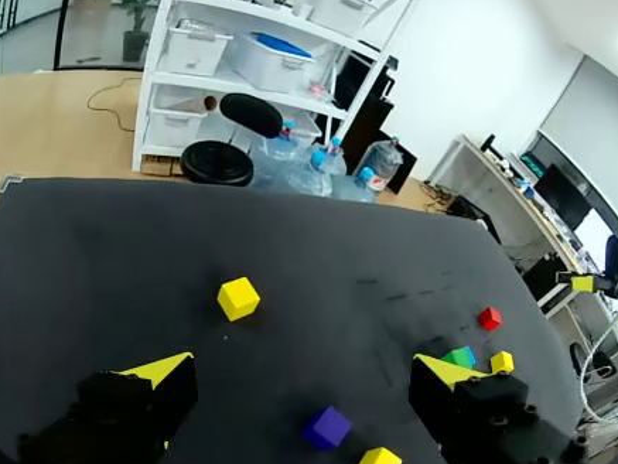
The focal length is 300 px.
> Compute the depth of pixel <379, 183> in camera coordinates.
I'd estimate 217.8 cm.
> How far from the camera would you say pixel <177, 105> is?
Close to 137.0 cm.
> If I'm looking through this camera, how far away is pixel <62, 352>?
Looks like 18.4 cm.
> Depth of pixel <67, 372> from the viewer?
I'd say 17.5 cm.
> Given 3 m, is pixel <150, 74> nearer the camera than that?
Yes.
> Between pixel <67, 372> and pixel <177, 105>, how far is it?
Estimated: 151.6 cm.
